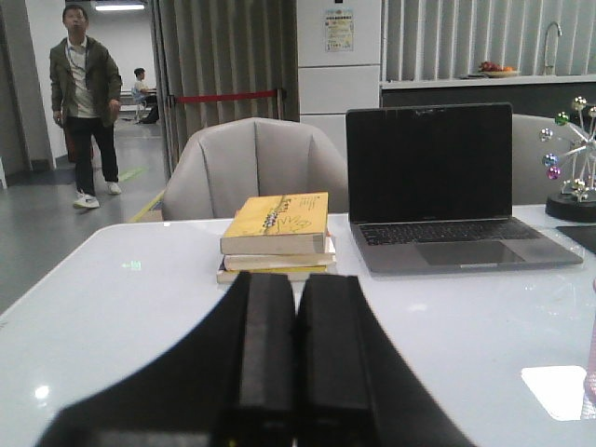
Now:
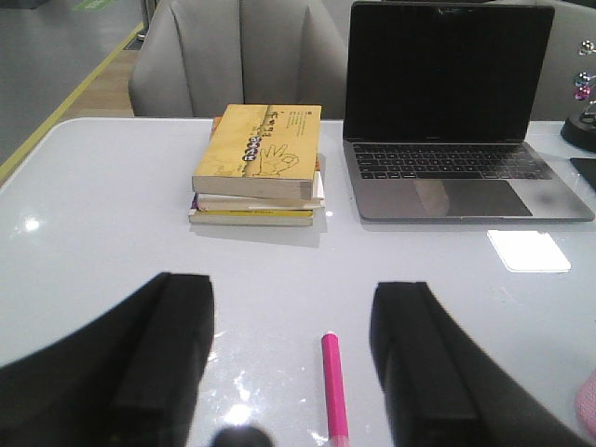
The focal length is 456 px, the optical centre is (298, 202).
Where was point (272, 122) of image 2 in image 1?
[286, 204]
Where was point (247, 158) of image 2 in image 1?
[266, 225]
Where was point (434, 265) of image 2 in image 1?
[441, 300]
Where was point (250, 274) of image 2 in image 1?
hidden
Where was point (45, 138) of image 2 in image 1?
[89, 237]
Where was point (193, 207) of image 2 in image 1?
[220, 268]
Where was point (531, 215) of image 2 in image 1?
[525, 261]
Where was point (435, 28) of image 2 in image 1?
[416, 126]
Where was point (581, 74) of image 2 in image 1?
[548, 156]
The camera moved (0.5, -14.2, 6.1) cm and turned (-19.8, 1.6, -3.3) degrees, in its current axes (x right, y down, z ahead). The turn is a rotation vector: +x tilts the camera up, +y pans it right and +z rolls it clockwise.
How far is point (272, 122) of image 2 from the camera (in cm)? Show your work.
In image 1: (286, 204)
Lens distortion: small
With the camera's turn undone = (286, 204) rotated by (19.8, -1.6, 3.3) degrees = (277, 39)
Shift in y = 39 - 122 = -83 px
Pixels from centre = 39 - 202 = -163 px
Depth = (focal length * move down - pixels from centre * move ahead) / shift = (456 * (-14.2) - (-163) * 6.1) / (-83) = (-6475.2 - (-994.3)) / (-83) = -5480.9 / (-83) = 66.0 cm
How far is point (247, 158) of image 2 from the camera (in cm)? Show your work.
In image 1: (266, 225)
Lens distortion: small
With the camera's turn undone = (266, 225) rotated by (19.8, -1.6, 3.3) degrees = (255, 61)
Shift in y = 61 - 158 = -97 px
Pixels from centre = 61 - 202 = -141 px
Depth = (focal length * move down - pixels from centre * move ahead) / shift = (456 * (-14.2) - (-141) * 6.1) / (-97) = (-6475.2 - (-860.1)) / (-97) = -5615.1 / (-97) = 57.9 cm
